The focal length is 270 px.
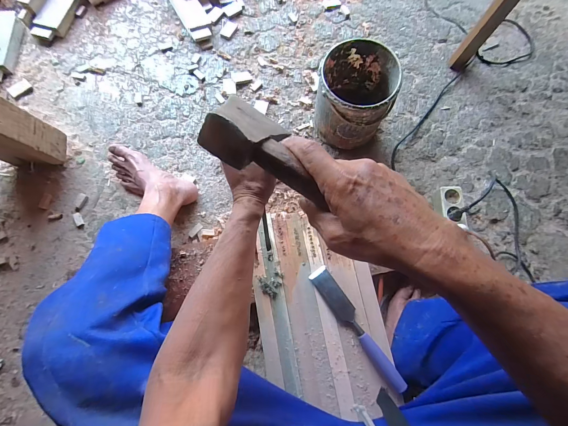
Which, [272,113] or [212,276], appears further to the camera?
[272,113]

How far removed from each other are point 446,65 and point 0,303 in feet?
4.292

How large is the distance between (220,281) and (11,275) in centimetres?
65.4

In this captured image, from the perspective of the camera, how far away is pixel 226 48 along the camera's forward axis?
82.8 cm

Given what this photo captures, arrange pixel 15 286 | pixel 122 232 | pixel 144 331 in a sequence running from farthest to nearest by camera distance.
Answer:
pixel 15 286 > pixel 122 232 > pixel 144 331

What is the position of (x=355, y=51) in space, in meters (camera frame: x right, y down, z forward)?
(0.168, -0.380, 0.637)

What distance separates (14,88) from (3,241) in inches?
17.12

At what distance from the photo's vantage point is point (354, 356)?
491 mm

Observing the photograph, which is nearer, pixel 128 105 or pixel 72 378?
pixel 72 378

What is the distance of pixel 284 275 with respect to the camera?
526 millimetres

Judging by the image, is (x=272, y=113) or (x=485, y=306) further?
(x=272, y=113)

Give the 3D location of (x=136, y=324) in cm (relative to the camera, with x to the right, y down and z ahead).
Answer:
(-19.5, 14.8, 36.1)

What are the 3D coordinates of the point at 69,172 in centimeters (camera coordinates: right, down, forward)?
(-55.8, -10.5, 70.8)

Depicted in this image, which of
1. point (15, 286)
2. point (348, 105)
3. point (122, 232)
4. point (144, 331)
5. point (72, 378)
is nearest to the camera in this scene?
point (72, 378)

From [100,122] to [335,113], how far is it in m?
0.639

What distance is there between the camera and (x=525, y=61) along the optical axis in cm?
81.1

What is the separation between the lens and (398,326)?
0.567 m

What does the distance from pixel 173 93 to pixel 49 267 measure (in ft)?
1.802

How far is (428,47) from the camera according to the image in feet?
2.710

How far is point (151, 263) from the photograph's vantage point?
45.8 centimetres

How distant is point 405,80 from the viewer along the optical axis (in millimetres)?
797

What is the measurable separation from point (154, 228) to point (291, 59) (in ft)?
2.107

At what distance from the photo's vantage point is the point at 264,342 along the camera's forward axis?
1.642 feet
